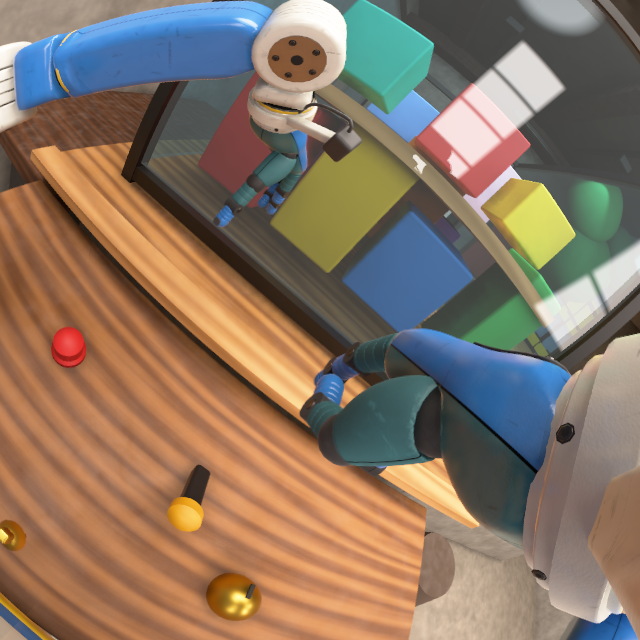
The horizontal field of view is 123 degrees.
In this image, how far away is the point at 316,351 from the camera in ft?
1.81

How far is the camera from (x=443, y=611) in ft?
3.74

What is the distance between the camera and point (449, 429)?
6.6 cm

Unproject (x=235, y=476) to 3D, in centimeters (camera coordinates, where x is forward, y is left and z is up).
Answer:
(35.5, 11.4, -21.2)

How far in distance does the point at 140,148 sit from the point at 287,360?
0.51m

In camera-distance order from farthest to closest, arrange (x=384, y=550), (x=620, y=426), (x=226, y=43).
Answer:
(x=384, y=550) → (x=226, y=43) → (x=620, y=426)

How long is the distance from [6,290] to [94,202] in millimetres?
212

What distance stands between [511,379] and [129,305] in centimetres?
48.8

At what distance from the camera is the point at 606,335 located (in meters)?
0.38

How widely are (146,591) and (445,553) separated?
1062 millimetres

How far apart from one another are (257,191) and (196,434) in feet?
1.03

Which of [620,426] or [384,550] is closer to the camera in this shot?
[620,426]

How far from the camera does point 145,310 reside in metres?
0.42

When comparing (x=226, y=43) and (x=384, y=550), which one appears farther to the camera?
(x=384, y=550)

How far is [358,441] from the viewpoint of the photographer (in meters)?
0.09

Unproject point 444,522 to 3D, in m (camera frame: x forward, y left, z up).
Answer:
(1.467, -0.787, -1.281)

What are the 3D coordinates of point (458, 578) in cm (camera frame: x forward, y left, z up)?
(139.4, -99.0, -184.8)

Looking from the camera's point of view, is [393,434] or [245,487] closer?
[393,434]

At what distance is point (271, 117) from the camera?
8.43 inches

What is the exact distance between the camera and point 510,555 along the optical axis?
1644 millimetres

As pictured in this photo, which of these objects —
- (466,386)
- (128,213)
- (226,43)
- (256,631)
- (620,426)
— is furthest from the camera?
(128,213)

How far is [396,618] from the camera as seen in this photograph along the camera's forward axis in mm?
310

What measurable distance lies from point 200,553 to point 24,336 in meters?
0.35
